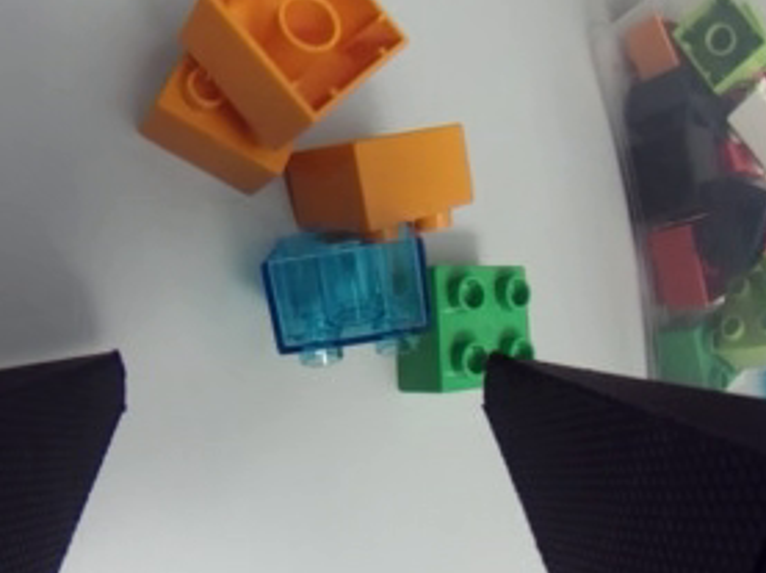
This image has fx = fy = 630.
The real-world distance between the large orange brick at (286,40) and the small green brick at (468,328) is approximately 3.3in.
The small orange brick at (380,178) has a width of 0.9in.
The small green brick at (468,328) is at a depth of 6.0in.
